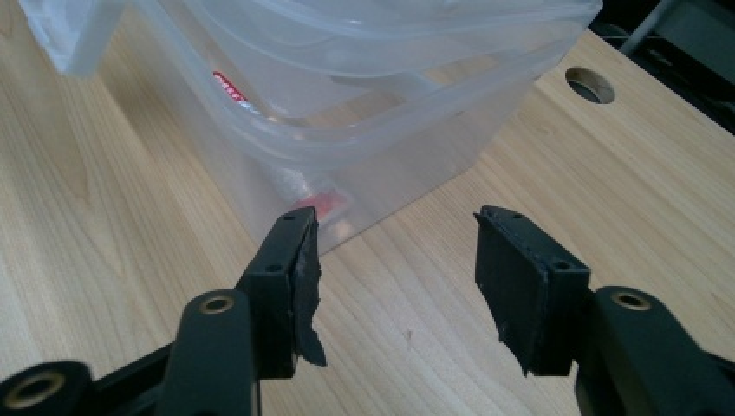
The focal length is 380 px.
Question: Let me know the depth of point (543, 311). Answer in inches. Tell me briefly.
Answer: 2.8 inches, roughly.

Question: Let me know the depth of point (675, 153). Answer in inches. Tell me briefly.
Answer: 12.5 inches, roughly.

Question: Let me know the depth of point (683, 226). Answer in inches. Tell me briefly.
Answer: 10.7 inches, roughly.

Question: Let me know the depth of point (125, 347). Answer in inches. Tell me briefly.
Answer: 6.5 inches, roughly.

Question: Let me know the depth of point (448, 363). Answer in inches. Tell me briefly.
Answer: 7.4 inches, roughly.

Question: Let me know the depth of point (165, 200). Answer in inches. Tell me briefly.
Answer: 8.1 inches, roughly.

